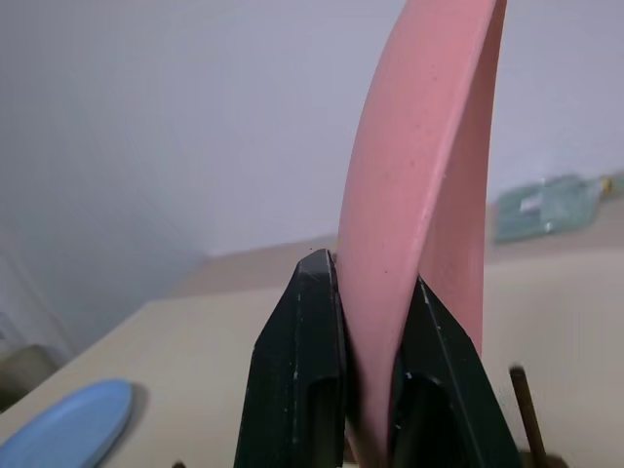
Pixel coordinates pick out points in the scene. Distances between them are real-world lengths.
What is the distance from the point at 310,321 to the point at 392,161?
0.096 feet

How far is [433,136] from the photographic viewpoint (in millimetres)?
59

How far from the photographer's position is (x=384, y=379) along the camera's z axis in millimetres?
61

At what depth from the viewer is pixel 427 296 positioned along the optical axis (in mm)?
68

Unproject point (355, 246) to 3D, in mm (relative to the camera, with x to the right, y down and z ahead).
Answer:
(8, 2, 65)

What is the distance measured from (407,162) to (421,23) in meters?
0.027

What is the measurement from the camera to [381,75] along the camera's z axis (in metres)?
0.072

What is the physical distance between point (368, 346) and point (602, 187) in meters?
0.597

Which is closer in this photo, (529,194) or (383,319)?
(383,319)

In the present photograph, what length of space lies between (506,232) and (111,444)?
0.555m

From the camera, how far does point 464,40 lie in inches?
2.39

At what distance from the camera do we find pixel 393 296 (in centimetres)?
6.0

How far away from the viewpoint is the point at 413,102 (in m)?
0.062

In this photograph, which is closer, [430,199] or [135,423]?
[430,199]

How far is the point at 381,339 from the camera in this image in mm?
61

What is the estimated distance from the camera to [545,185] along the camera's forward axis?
0.565 m

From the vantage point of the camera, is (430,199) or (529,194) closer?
(430,199)

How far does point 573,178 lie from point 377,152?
0.664 m

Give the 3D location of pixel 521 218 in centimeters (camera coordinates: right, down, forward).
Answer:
(29.7, -2.1, 53.0)

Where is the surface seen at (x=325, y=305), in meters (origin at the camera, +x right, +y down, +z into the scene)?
(0.003, 0.012, 0.065)
